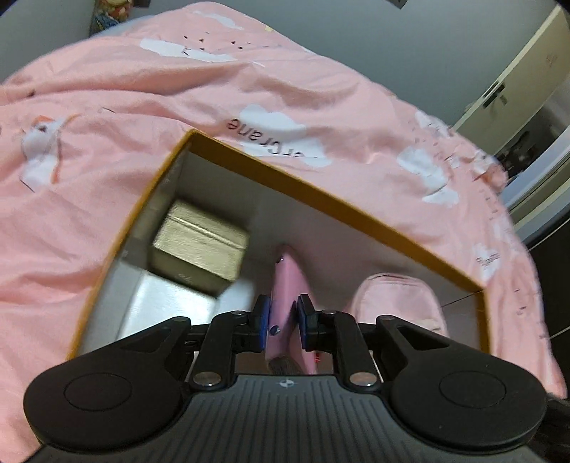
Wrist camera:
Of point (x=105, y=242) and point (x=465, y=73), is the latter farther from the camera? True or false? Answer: True.
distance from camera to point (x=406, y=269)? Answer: 8.1 in.
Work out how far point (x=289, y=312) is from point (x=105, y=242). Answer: 5.2 in.
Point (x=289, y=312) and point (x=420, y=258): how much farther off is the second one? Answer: 2.1 in.
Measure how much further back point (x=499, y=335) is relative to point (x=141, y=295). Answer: 5.3 in.
